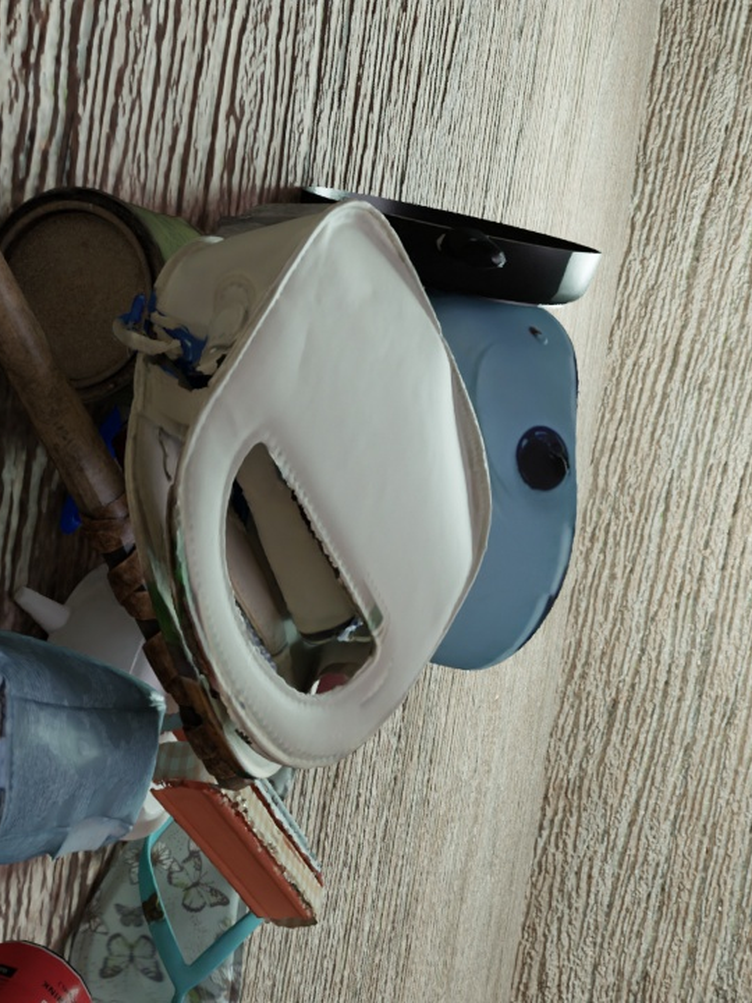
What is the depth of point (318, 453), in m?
0.452
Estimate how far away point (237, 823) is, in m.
0.608
